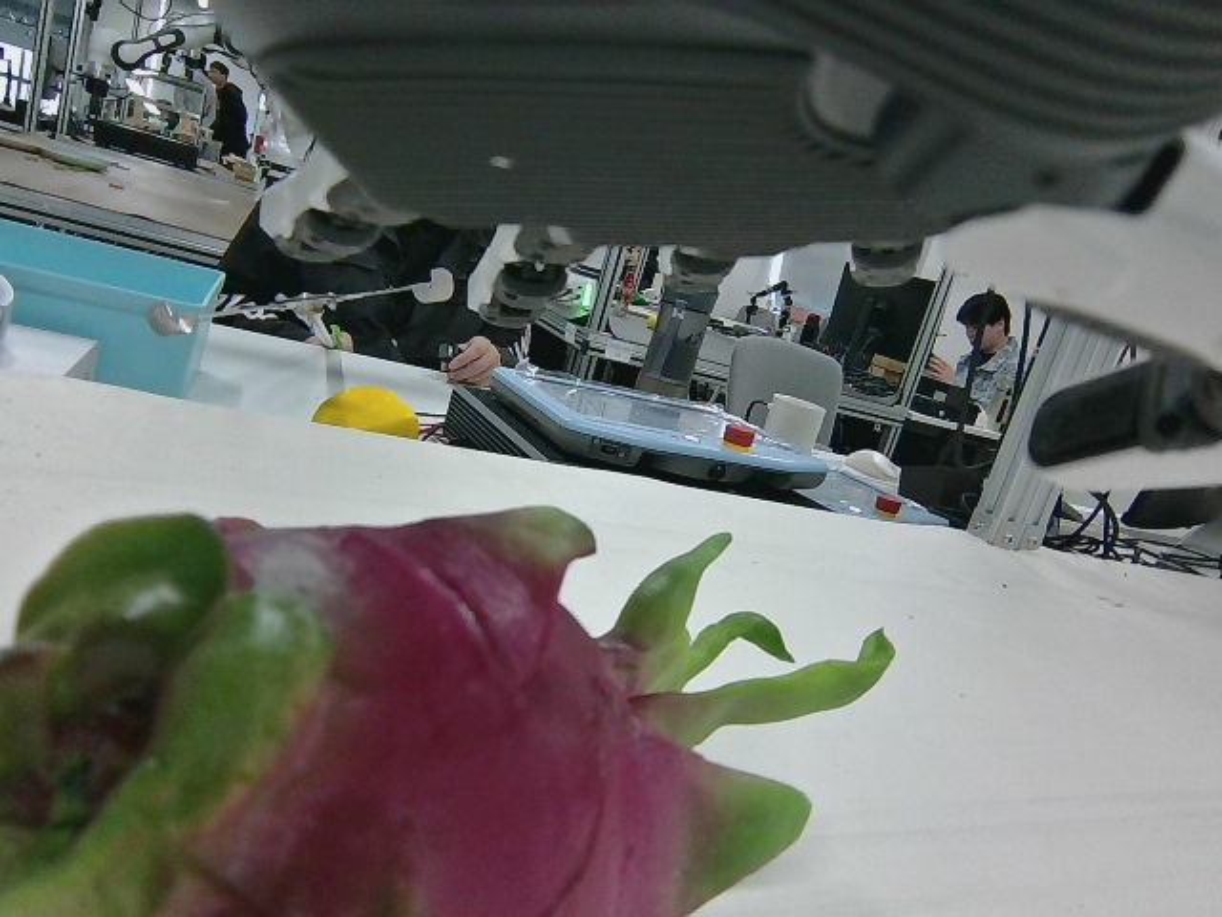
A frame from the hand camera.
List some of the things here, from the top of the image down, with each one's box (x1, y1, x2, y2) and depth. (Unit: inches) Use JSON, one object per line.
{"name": "light blue plastic bin", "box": [0, 220, 223, 397], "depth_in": 26.8}
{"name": "white box", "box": [0, 325, 97, 380], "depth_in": 23.9}
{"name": "yellow lemon", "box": [311, 386, 420, 439], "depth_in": 28.7}
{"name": "white mug", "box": [764, 394, 825, 453], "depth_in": 53.2}
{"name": "pink dragon fruit", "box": [0, 508, 892, 917], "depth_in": 4.0}

